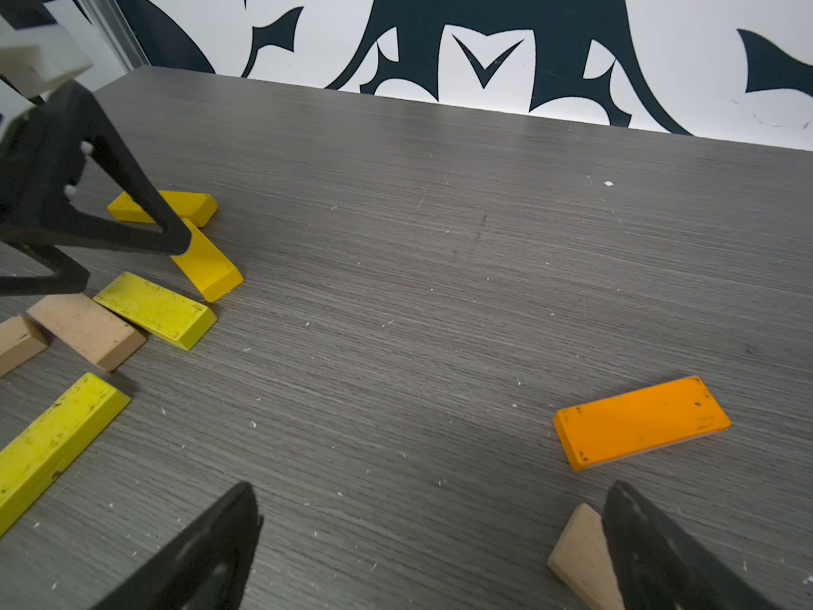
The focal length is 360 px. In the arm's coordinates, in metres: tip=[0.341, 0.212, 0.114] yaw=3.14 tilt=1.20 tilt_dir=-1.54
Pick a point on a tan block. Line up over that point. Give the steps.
Tan block: pixel (79, 321)
Where the gripper would land: (458, 559)
Gap right in the image ≈ -0.267 m
Gap up in the image ≈ 0.129 m
Image right, in the arm's axes = (cos(yaw), sin(yaw)) = (cos(3.14), sin(3.14)) = (-1.000, 0.002)
Image up, in the arm's axes = (-sin(yaw), cos(yaw)) = (-0.002, -1.000)
Move = gap right × image right + gap up × image up = -0.267 × (-1.000, 0.002) + 0.129 × (-0.002, -1.000) = (0.267, -0.130) m
Target = tip + move = (0.341, 0.212) + (0.267, -0.130) = (0.608, 0.082) m
Distance to move = √(0.267² + (-0.130)²) = 0.297 m
Lined up to begin with (within 0.02 m)? 0.297 ≥ 0.02, so no
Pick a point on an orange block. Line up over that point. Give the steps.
Orange block: pixel (613, 428)
Where the gripper would land: (458, 559)
Gap right in the image ≈ 0.085 m
Gap up in the image ≈ 0.053 m
Image right, in the arm's axes = (cos(yaw), sin(yaw)) = (cos(3.14), sin(3.14)) = (-1.000, 0.002)
Image up, in the arm's axes = (-sin(yaw), cos(yaw)) = (-0.002, -1.000)
Move = gap right × image right + gap up × image up = 0.085 × (-1.000, 0.002) + 0.053 × (-0.002, -1.000) = (-0.085, -0.053) m
Target = tip + move = (0.341, 0.212) + (-0.085, -0.053) = (0.256, 0.159) m
Distance to move = √((-0.085)² + (-0.053)²) = 0.100 m
Lined up to begin with (within 0.02 m)? 0.100 ≥ 0.02, so no
